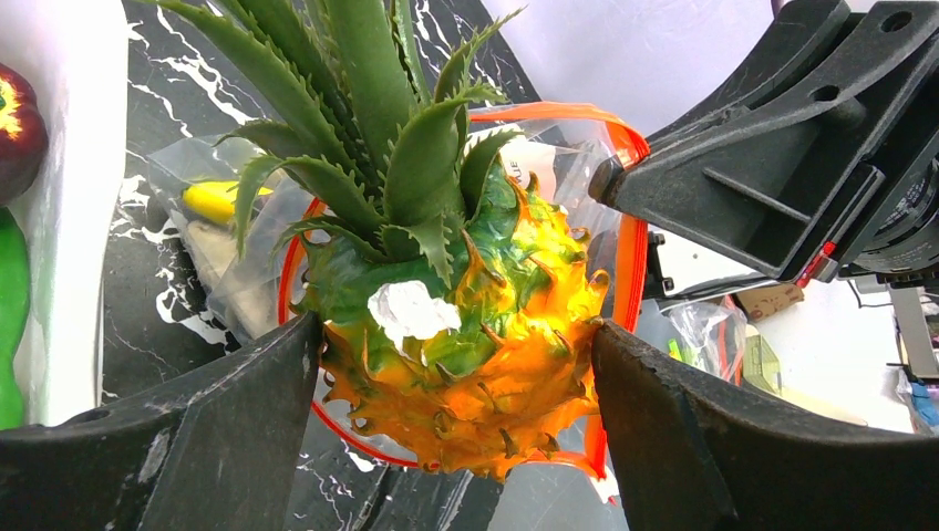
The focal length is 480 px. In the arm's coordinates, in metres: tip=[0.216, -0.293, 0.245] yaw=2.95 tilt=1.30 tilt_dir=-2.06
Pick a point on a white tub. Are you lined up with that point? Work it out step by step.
White tub: pixel (66, 52)
Where the gripper would land, going straight down: (454, 330)
Gap right in the picture ≈ -0.104 m
Gap up in the picture ≈ 0.098 m
Picture right, in the arm's axes = (cos(yaw), sin(yaw)) = (cos(2.95), sin(2.95)) = (-0.982, 0.190)
Picture up, in the arm's axes = (-sin(yaw), cos(yaw)) = (-0.190, -0.982)
Move = gap right * picture right + gap up * picture up = -0.104 * (-0.982, 0.190) + 0.098 * (-0.190, -0.982) = (0.084, -0.116) m
Goal = tip + move = (0.216, -0.293) + (0.084, -0.116) = (0.300, -0.409) m
Length of the move = sqrt(0.084^2 + (-0.116)^2) = 0.143 m
Lined up (within 0.02 m)? 0.143 >= 0.02, so no
